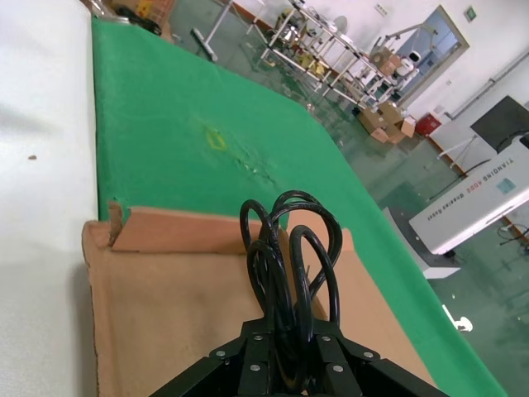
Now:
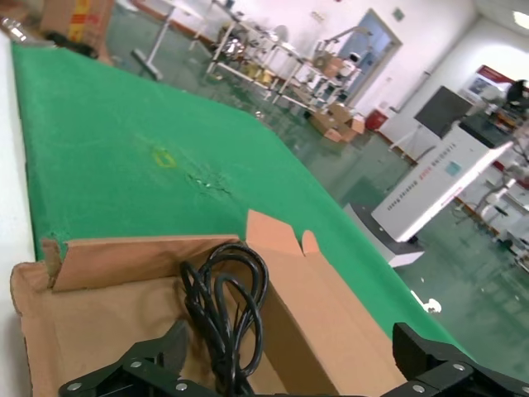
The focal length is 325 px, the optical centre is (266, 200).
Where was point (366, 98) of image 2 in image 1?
[421, 100]
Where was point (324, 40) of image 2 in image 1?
[385, 35]
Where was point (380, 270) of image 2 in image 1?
[414, 279]
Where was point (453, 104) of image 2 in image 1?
[517, 117]
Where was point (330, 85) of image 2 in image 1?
[384, 83]
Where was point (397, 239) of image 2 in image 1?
[433, 251]
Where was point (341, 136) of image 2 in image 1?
[388, 138]
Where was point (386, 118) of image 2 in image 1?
[439, 124]
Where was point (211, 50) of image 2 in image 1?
[267, 35]
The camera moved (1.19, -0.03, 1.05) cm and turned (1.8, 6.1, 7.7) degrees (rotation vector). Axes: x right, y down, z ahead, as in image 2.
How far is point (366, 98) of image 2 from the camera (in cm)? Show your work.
Same point in image 1: (421, 100)
Lens distortion: small
With the camera's turn undone = (421, 100) rotated by (-1.8, -6.1, -7.7) degrees = (366, 98)
Parallax in x = 366 − 366 = 0 px, too small to triangulate
Estimated depth ≈ 640.0 cm
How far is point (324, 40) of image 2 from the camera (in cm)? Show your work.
Same point in image 1: (385, 35)
Lens distortion: small
With the camera's turn undone = (385, 35) rotated by (-1.8, -6.1, -7.7) degrees = (325, 41)
Parallax in x = 325 − 324 = 1 px, too small to triangulate
Estimated depth ≈ 531.3 cm
